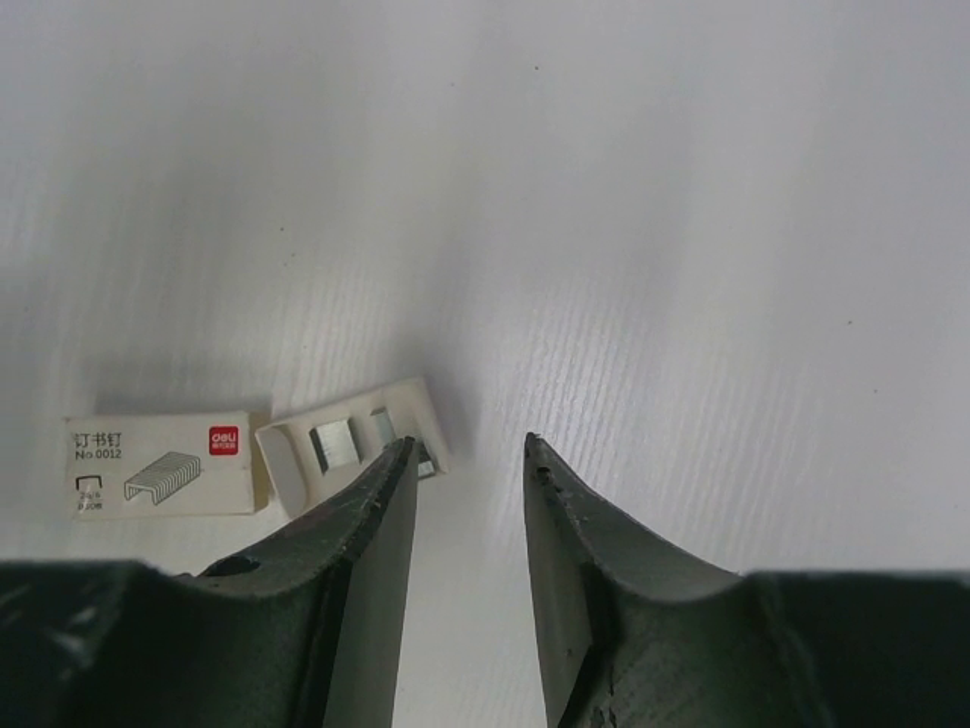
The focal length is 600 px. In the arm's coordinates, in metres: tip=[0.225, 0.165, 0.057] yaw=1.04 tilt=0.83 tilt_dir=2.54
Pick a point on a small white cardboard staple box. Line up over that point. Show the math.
Small white cardboard staple box: pixel (319, 448)
Spot straight below the gripper: (461, 425)
Gap right in the picture ≈ -0.046 m
Gap up in the picture ≈ -0.006 m
Picture right, in the arm's axes = (cos(yaw), sin(yaw)) = (cos(1.04), sin(1.04)) = (0.506, 0.862)
Picture up, in the arm's axes = (-sin(yaw), cos(yaw)) = (-0.862, 0.506)
Move = gap right × picture right + gap up × picture up = -0.046 × (0.506, 0.862) + (-0.006) × (-0.862, 0.506) = (-0.018, -0.043) m
New position = tip + move = (0.225, 0.165) + (-0.018, -0.043) = (0.207, 0.122) m
Distance to move = √((-0.018)² + (-0.043)²) = 0.047 m
Lined up to begin with (within 0.02 m)? 0.047 ≥ 0.02, so no
